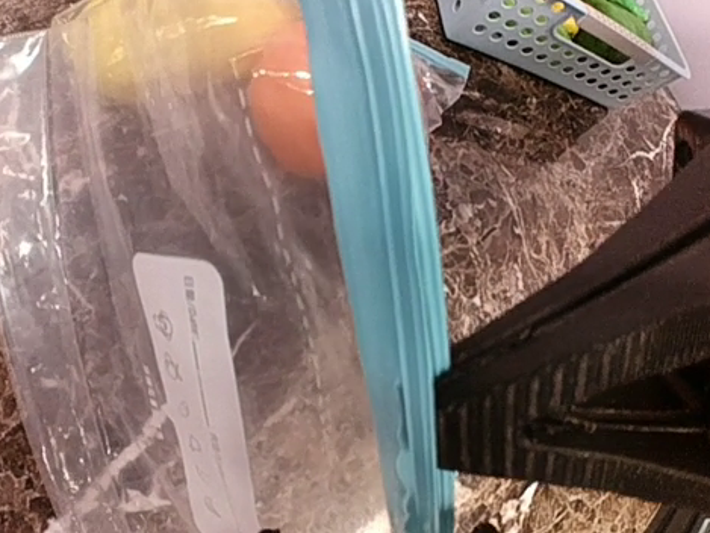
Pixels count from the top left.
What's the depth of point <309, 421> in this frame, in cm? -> 21.0 centimetres.
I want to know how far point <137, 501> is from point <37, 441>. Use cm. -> 4.4 centimetres.
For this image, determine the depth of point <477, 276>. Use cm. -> 27.6 centimetres.
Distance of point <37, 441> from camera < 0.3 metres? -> Yes.
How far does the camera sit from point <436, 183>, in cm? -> 28.3 centimetres.
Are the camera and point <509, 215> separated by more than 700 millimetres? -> No.
